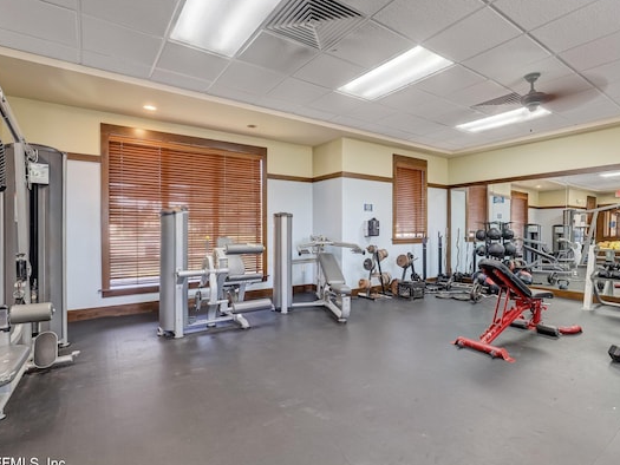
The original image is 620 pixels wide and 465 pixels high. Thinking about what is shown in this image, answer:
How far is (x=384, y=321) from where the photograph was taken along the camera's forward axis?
15.3 feet

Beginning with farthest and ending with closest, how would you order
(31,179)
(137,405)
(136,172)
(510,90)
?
(136,172) → (510,90) → (31,179) → (137,405)

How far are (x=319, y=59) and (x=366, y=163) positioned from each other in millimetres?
3265

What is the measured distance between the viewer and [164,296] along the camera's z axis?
406 centimetres

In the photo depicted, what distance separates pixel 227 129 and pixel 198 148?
582mm

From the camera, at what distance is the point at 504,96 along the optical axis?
4.26 m

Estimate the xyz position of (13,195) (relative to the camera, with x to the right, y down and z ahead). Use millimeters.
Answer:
(-2468, -310, 2794)

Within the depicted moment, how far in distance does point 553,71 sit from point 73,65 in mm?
5266

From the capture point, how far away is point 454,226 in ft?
26.8

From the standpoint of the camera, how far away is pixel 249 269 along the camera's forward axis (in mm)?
6210

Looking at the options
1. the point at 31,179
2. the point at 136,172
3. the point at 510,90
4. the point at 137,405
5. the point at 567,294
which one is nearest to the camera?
the point at 137,405

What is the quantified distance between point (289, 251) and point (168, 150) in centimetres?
260

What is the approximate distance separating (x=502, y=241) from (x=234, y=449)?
20.2ft

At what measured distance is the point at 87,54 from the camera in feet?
11.3

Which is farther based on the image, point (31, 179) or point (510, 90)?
point (510, 90)

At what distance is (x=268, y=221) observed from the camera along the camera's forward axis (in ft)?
20.9

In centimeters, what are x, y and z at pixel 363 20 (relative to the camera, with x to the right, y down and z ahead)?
(46, -182, 286)

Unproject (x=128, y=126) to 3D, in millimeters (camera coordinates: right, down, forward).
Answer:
(-2752, -1601, 5069)

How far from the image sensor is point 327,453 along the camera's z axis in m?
1.89

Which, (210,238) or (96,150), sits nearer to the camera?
(96,150)

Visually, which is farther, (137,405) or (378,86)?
(378,86)

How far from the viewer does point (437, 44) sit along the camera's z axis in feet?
10.5

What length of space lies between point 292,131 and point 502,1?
12.4 ft
